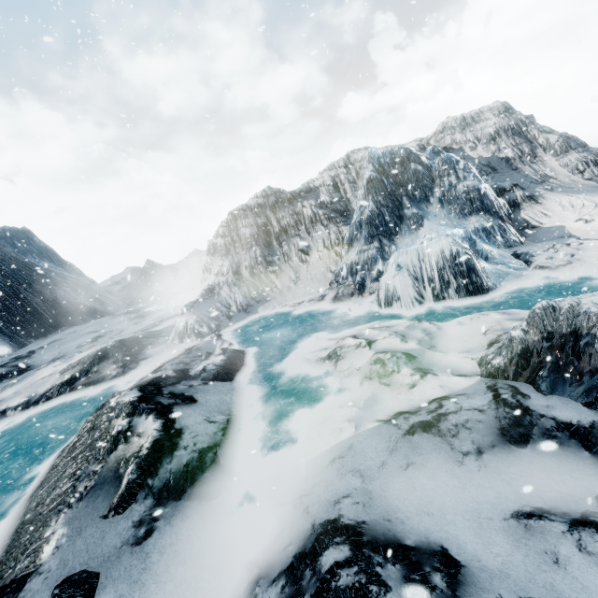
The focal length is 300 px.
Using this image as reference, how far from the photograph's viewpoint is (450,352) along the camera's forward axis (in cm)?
552

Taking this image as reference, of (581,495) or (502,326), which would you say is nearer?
(581,495)

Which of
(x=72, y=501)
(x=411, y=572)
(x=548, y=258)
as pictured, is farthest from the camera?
(x=548, y=258)

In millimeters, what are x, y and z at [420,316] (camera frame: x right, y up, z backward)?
(3240, -459, -7945)

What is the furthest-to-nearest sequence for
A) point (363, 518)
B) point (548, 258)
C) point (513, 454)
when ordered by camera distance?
point (548, 258), point (513, 454), point (363, 518)

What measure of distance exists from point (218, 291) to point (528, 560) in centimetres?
1286

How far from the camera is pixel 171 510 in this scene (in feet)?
13.0

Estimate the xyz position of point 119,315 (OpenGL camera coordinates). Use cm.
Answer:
(-1360, -124, -2261)

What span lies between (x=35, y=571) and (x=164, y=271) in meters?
38.9

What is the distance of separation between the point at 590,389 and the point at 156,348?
12.3 metres

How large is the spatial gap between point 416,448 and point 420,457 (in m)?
0.13

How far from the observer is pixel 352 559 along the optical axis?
2488 mm

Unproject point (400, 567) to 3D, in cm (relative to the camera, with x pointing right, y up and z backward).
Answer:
(82, -218, -243)

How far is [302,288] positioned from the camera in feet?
43.5

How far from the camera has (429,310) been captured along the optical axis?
26.3 feet

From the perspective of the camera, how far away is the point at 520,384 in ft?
13.2

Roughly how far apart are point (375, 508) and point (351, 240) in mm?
11062

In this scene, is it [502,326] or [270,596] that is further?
[502,326]

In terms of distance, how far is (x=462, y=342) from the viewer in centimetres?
580

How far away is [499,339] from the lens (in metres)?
5.23

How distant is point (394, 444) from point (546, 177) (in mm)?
14863

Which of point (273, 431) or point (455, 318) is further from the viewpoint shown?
point (455, 318)

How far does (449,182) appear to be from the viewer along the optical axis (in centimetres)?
1245
